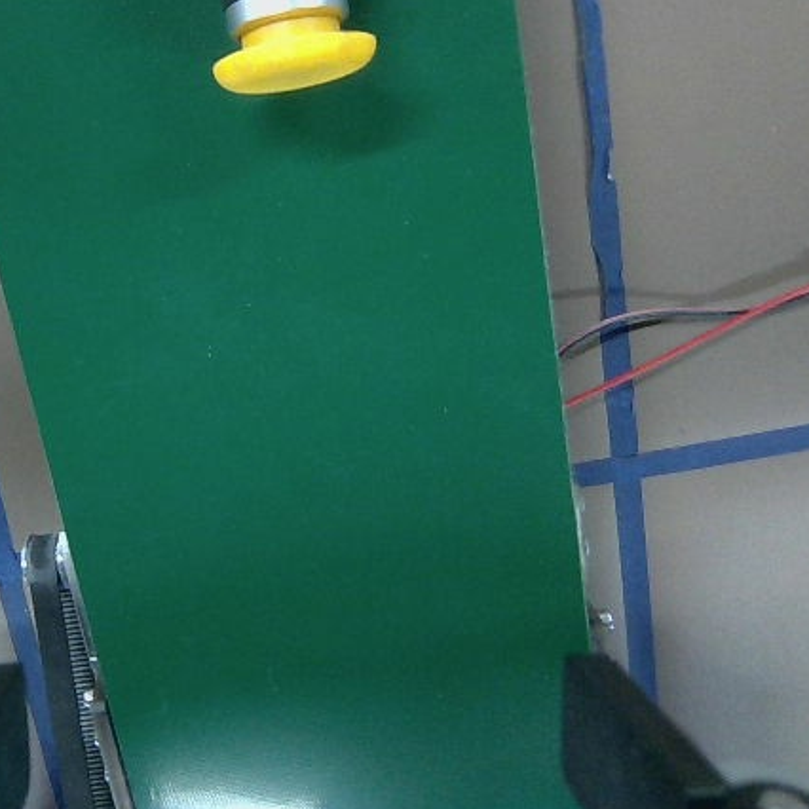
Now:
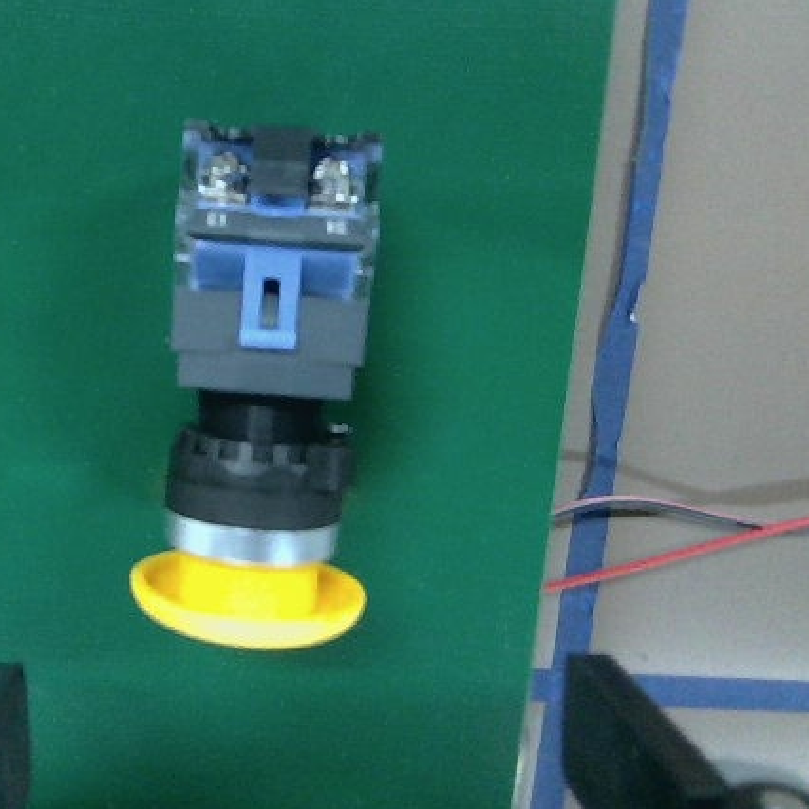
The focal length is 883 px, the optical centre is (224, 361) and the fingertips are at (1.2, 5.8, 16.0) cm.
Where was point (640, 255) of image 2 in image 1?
[604, 127]
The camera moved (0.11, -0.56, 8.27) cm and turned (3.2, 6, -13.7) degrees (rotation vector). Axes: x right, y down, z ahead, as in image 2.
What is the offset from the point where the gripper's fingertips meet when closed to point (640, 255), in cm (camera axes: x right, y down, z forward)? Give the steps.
In image 1: (604, 127)
Lens distortion: small
Without the rotation = (604, 127) rotated by (-3.2, -6, 13.7) degrees = (532, 268)
Shift in x = 532 - 640 = -108 px
Pixels from centre = 532 - 224 = 308 px
Depth = (focal length * move right - pixels from centre * move ahead) / shift = (883 * 0.11 - 308 * 8.27) / (-108) = (97.13 - 2547.16) / (-108) = -2450.03 / (-108) = 22.7 cm
Right of the camera = (x - centre x) * depth / focal length = (640 - 224) * 22.7 / 883 = 10.7 cm
Down from the camera = (y - centre y) * depth / focal length = (255 - 361) * 22.7 / 883 = -2.7 cm
Offset = (right, down, depth) - fingertips = (10.7, -2.7, 22.7) - (1.2, 5.8, 16.0) = (9.5, -8.5, 6.7) cm
Between the fingers? no
